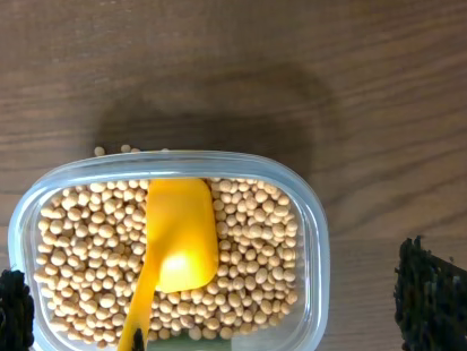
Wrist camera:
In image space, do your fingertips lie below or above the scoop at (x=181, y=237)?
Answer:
In the 2D image, the fingertips are below the scoop at (x=181, y=237).
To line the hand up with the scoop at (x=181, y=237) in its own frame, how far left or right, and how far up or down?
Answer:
Go 9 millimetres left and 38 millimetres down.
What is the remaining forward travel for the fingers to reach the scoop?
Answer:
Around 77 millimetres forward.
